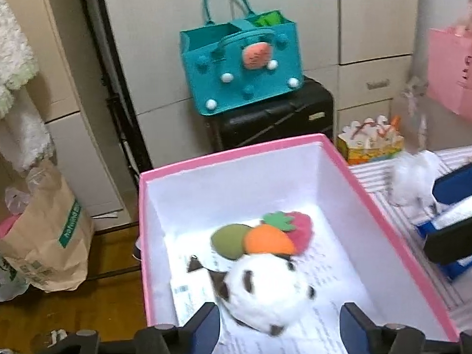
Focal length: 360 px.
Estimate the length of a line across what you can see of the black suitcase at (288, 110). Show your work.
True size ≈ 36.6 cm
Endpoints: (204, 120), (334, 106)
Size in pixels = √((334 − 204)² + (120 − 106)²) = 131 px
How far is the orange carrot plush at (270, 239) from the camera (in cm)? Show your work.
True size ≈ 4.7 cm
Endpoints: (244, 238), (291, 240)
Size in pixels = √((291 − 244)² + (240 − 238)²) = 47 px
Distance from the camera = focal length × true size ÷ size in pixels = 360 × 4.7 ÷ 47 = 36.0 cm
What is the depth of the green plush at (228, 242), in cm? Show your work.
True size ≈ 3.9 cm
Endpoints: (225, 258), (233, 223)
Size in pixels = √((233 − 225)² + (258 − 223)²) = 36 px
Distance from the camera = focal length × true size ÷ size in pixels = 360 × 3.9 ÷ 36 = 39.0 cm
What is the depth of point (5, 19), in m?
0.59
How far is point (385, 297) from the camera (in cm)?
31.8
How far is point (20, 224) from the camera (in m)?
0.77
